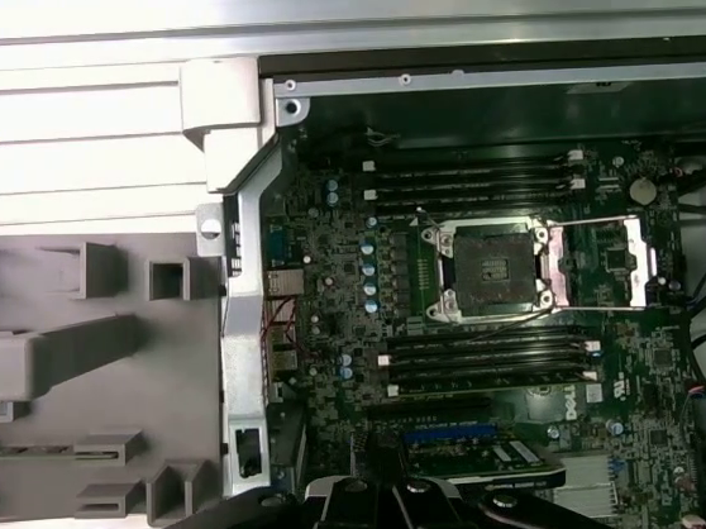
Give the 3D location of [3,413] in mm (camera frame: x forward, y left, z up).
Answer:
(354, 251, -107)

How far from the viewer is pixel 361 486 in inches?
4.42

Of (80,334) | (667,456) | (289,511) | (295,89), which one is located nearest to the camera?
(289,511)

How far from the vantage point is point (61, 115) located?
377 millimetres

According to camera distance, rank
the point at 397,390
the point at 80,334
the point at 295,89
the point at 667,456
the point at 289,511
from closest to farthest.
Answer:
1. the point at 289,511
2. the point at 295,89
3. the point at 80,334
4. the point at 397,390
5. the point at 667,456

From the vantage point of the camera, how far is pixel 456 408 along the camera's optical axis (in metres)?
0.363

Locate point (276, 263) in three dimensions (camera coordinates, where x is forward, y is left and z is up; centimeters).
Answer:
(35.5, 5.4, 0.1)

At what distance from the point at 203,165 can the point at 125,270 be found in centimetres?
9.8

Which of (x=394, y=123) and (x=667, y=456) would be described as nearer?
(x=394, y=123)

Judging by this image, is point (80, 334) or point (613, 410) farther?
point (613, 410)

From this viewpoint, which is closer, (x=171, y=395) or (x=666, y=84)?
(x=666, y=84)

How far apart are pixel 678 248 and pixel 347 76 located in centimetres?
30.0

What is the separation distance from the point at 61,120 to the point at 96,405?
218 millimetres

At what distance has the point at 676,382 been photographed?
37.1cm

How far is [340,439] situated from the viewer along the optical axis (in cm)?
36.0

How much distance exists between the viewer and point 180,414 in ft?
1.220

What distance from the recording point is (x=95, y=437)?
1.197 feet

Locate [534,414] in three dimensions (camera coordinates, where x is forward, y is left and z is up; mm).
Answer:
(366, -132, -109)

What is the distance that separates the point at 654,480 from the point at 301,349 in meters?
0.275

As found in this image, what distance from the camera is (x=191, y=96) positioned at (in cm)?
21.3

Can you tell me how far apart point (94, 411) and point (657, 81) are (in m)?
0.408

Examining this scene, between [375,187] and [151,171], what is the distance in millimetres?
172

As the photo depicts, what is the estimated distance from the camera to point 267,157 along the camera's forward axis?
227 millimetres
